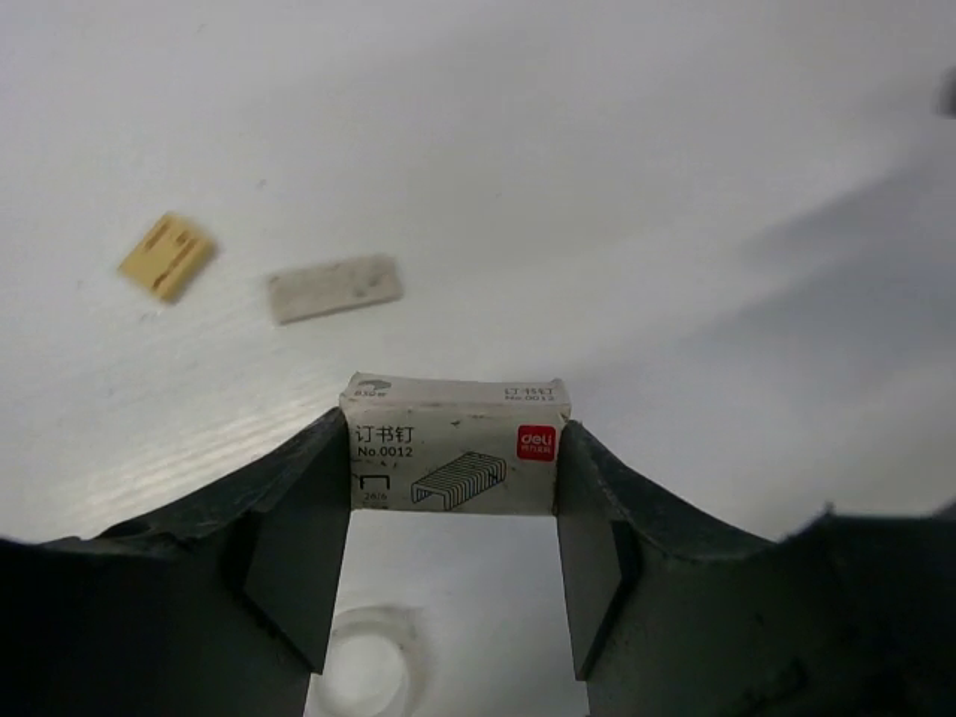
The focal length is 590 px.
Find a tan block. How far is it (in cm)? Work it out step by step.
Pixel: (168, 256)
Endpoints: (142, 289), (197, 224)
Size in pixels = sqrt((197 - 142)^2 + (289 - 224)^2) = 85 px
Actual size ≈ 3.5 cm
Distance from the camera = focal length * actual size / size in pixels = 590 * 3.5 / 85 = 24.3 cm
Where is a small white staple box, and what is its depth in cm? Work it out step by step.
Pixel: (456, 442)
Endpoints: (350, 442), (557, 448)
Size in pixels = sqrt((557 - 350)^2 + (448 - 442)^2) = 207 px
Actual size ≈ 4.6 cm
Distance from the camera = focal length * actual size / size in pixels = 590 * 4.6 / 207 = 13.1 cm
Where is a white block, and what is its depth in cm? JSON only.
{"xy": [335, 287], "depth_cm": 25.5}
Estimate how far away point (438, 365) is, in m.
0.27
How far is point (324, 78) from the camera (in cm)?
27.8
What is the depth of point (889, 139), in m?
0.34
